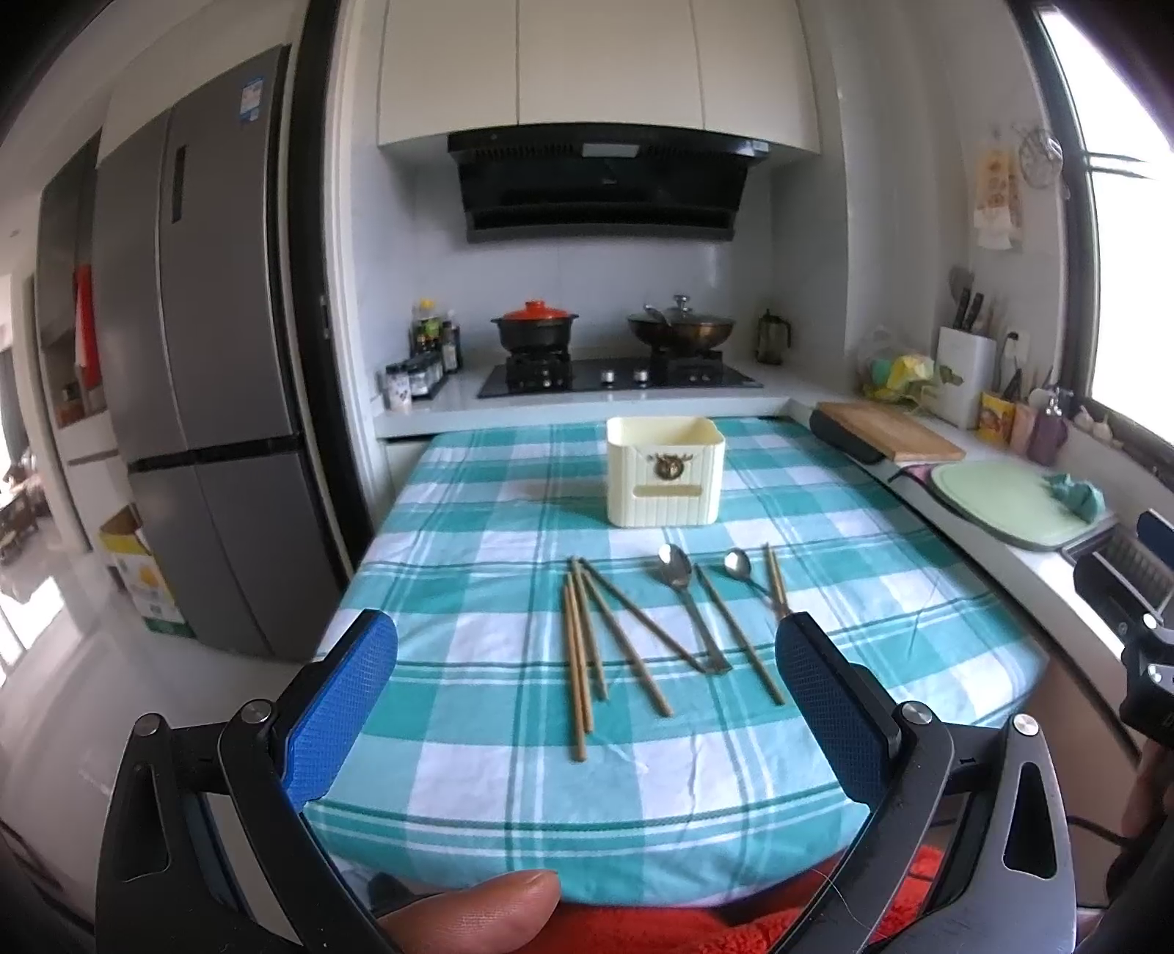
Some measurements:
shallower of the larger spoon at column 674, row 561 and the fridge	larger spoon
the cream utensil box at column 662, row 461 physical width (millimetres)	159
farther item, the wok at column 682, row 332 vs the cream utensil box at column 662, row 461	wok
